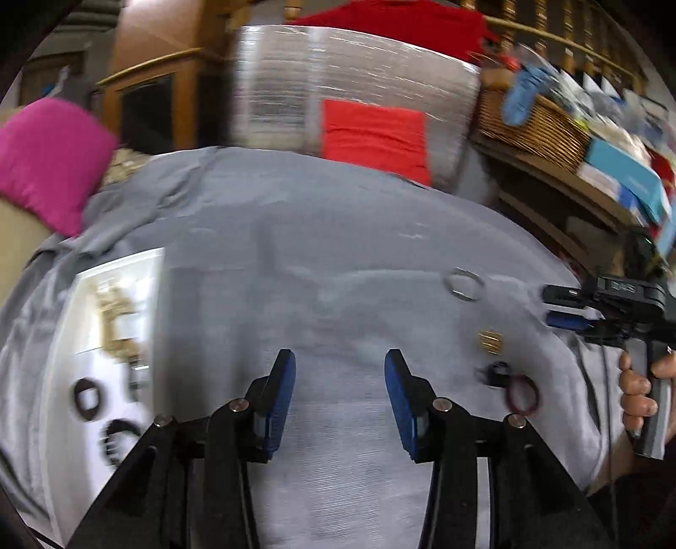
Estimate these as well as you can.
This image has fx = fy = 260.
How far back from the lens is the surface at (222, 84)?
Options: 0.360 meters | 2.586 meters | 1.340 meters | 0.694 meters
0.694 meters
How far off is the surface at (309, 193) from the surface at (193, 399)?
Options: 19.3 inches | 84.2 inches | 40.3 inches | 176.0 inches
19.3 inches
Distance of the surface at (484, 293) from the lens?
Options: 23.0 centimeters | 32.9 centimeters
32.9 centimeters
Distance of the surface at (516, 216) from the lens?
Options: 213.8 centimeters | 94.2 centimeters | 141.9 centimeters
94.2 centimeters
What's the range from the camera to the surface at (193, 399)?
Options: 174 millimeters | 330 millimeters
174 millimeters
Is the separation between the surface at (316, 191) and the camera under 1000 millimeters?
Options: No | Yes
Yes
